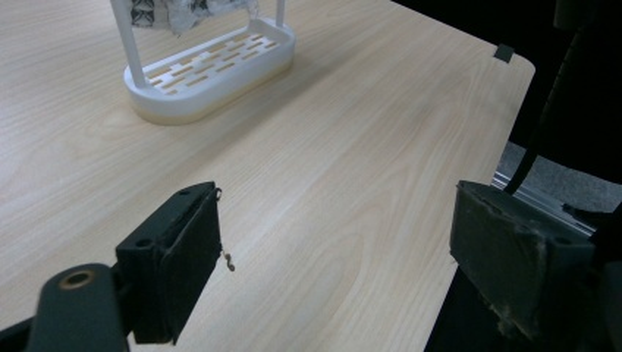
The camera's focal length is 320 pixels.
Question: I'd like to know the distance between the point at column 534, row 238 and the point at column 349, row 34.
A. 37.0 centimetres B. 75.7 centimetres
Answer: A

Question: I'd like to know the distance between the point at column 31, row 115 and the point at column 395, row 338.
A. 6.3 centimetres B. 28.6 centimetres C. 10.5 centimetres D. 17.3 centimetres
Answer: B

Question: I'd like to know the distance between the point at column 251, row 264 and the point at column 418, row 16.
A. 89.4 centimetres B. 43.2 centimetres
Answer: B

Question: How far is the point at column 395, row 338 from me, looking through this camera?
A. 69.8 centimetres B. 17.1 centimetres C. 34.5 centimetres
Answer: B

Question: Is the point at column 534, row 238 at a shallower depth than the point at column 251, row 264?
A. No B. Yes
Answer: B

Question: What's the camera depth reading for the point at column 349, row 34?
A. 74.2 centimetres B. 38.5 centimetres
Answer: B

Question: How far back from the lens is the point at column 418, row 16?
A. 45.3 centimetres B. 78.9 centimetres
Answer: A

